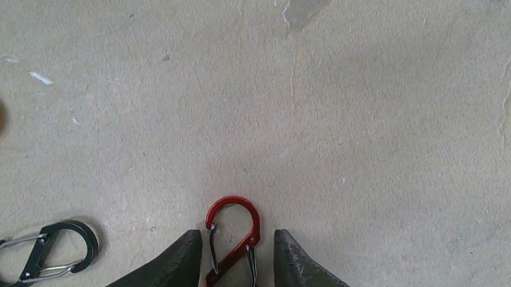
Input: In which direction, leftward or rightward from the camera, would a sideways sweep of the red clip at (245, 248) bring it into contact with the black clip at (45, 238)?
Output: leftward
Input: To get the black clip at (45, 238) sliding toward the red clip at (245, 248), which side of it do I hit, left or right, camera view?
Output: left
